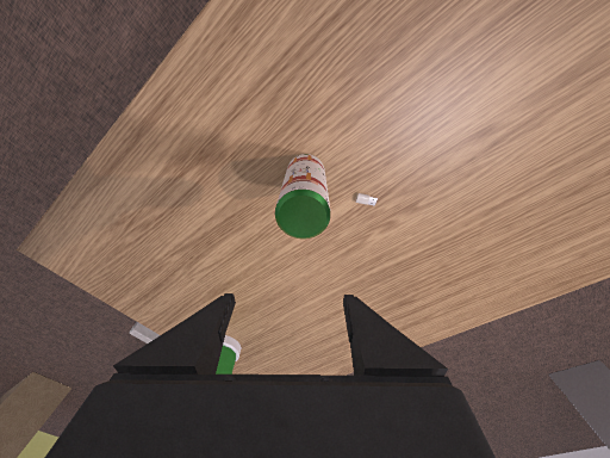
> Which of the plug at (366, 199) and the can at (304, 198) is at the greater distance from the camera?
My answer is the plug.
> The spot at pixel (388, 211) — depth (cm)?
I'd say 36.6 centimetres.
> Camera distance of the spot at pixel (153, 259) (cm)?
I'd estimate 42.7 centimetres.
